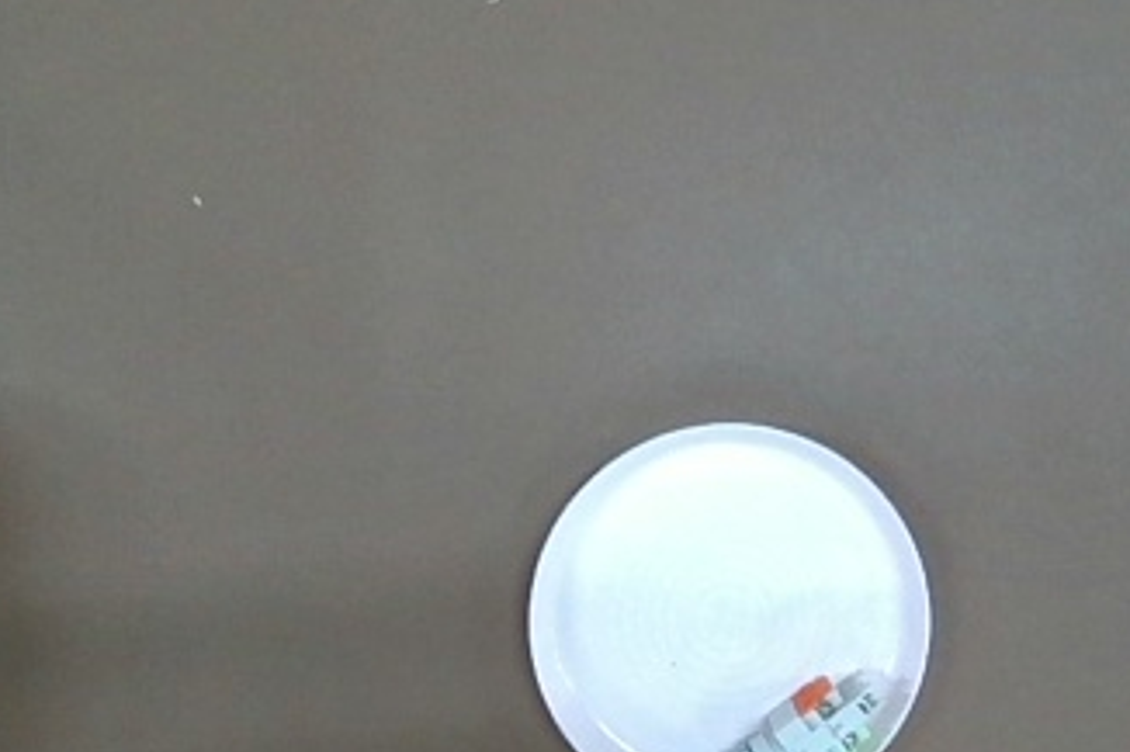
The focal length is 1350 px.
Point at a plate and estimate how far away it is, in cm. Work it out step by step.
Position in the image: (733, 566)
Edges: (532, 622), (930, 622)
Apparent size = 930 − 532 = 398 px
True size ≈ 18.4 cm
Depth = focal length × true size / apparent size = 1350 × 18.4 / 398 = 62.4 cm
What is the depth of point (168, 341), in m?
0.635
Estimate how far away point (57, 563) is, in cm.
64.3
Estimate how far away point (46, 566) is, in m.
0.644
